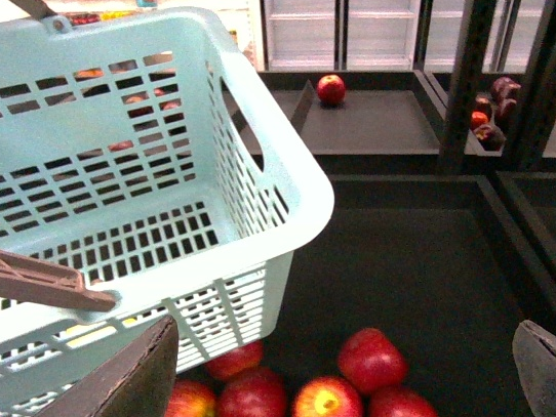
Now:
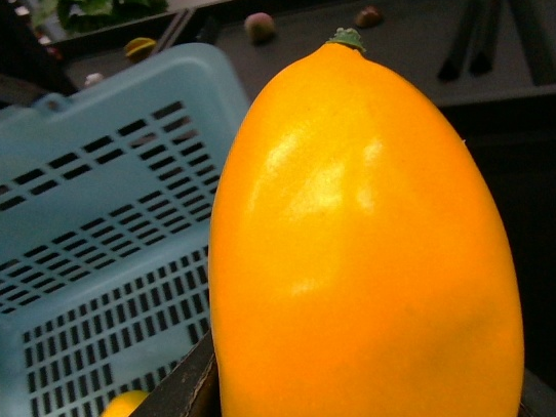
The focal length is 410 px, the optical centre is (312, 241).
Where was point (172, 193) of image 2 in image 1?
[143, 147]
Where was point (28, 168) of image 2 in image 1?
[15, 81]
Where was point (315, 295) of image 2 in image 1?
out of view
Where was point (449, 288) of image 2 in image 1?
out of view
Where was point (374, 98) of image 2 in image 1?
out of view
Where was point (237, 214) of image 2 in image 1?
moved
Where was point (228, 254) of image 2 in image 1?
moved
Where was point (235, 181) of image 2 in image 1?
moved
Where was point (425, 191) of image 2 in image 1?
out of view
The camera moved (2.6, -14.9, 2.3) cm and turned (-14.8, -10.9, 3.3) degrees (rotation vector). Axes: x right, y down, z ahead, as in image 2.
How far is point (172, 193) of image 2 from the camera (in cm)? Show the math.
Match in image 1: (143, 147)
Lens distortion: small
Without the rotation = (143, 147) rotated by (14.8, 10.9, -3.3) degrees = (209, 44)
Shift in y = 44 - 193 = -149 px
Pixels from centre = 44 - 241 = -197 px
Depth = (focal length * move down - pixels from centre * move ahead) / shift = (410 * (-14.9) - (-197) * 2.3) / (-149) = (-6109 - (-453.1)) / (-149) = -5655.9 / (-149) = 38.0 cm
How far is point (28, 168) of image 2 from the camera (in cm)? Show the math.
Match in image 1: (15, 81)
Lens distortion: small
Without the rotation = (15, 81) rotated by (14.8, 10.9, -3.3) degrees = (80, -12)
Shift in y = -12 - 168 = -180 px
Pixels from centre = -12 - 241 = -253 px
Depth = (focal length * move down - pixels from centre * move ahead) / shift = (410 * (-14.9) - (-253) * 2.3) / (-180) = (-6109 - (-581.9)) / (-180) = -5527.1 / (-180) = 30.7 cm
